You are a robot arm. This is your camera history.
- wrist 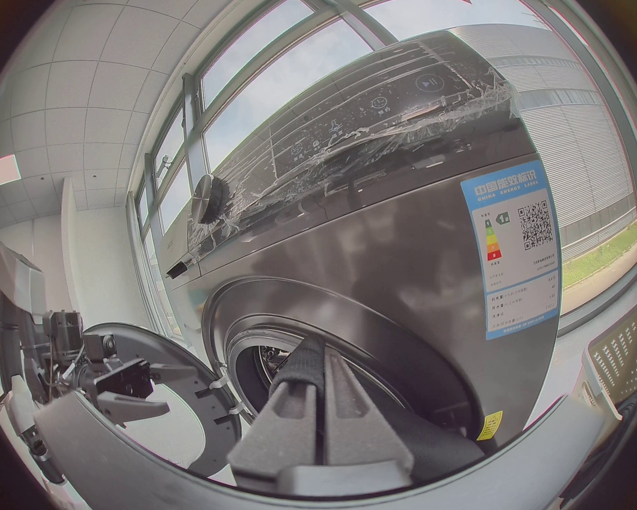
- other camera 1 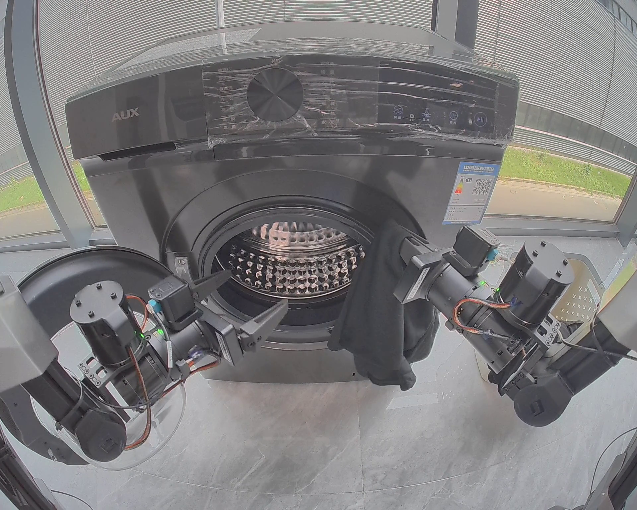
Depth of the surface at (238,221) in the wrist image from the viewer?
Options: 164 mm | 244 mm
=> 164 mm
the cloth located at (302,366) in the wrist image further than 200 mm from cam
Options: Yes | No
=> No
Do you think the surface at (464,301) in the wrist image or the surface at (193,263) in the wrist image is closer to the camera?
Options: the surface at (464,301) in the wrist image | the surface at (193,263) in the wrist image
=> the surface at (464,301) in the wrist image
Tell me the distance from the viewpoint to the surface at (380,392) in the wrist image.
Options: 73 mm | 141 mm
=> 141 mm
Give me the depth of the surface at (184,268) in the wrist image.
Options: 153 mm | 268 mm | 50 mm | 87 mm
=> 268 mm
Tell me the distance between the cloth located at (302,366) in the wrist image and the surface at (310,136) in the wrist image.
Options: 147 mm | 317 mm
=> 147 mm
